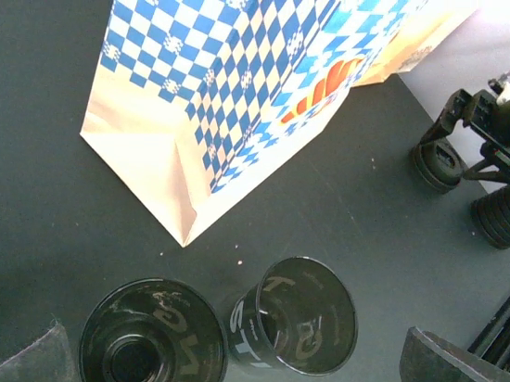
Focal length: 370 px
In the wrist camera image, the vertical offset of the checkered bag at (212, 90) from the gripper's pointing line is 5 centimeters up.
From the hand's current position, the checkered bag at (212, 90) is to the left.
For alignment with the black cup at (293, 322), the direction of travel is right.
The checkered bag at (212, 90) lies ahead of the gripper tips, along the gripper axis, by 20 centimeters.
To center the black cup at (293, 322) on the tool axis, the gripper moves 5 centimeters right and 15 centimeters down.
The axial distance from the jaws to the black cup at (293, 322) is 19 centimeters.
